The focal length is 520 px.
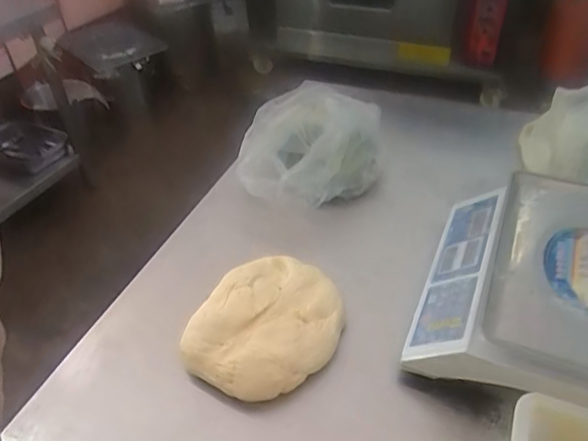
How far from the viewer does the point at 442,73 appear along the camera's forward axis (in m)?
2.666

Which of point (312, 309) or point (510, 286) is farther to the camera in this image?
point (312, 309)

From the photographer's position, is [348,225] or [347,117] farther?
[347,117]

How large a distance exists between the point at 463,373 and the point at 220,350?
0.300 m

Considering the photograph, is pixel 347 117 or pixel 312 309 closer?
pixel 312 309

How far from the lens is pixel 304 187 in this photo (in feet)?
3.123

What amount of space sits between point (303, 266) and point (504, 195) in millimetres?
325

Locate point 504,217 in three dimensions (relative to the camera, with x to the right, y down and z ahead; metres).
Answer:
(0.299, -0.004, 0.744)

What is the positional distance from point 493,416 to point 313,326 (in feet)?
0.808

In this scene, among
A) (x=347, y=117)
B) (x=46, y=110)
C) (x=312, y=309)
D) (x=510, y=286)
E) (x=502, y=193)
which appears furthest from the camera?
(x=46, y=110)

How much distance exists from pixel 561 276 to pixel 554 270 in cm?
1.1

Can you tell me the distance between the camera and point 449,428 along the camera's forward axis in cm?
63.9

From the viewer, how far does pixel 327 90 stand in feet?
3.713

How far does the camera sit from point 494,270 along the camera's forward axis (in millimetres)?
672

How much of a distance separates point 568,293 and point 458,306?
0.423 feet

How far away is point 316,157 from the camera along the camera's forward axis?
965mm

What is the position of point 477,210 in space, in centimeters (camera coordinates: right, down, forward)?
(28.8, -1.6, 82.5)

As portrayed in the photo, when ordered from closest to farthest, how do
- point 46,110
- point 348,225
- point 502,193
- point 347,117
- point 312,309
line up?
point 312,309 → point 502,193 → point 348,225 → point 347,117 → point 46,110

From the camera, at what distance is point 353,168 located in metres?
0.962

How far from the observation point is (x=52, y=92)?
91.38 inches

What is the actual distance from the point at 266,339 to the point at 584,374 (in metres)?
0.368

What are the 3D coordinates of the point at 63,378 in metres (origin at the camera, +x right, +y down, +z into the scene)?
(-0.301, 0.207, 0.687)

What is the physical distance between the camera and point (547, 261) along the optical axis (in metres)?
0.679
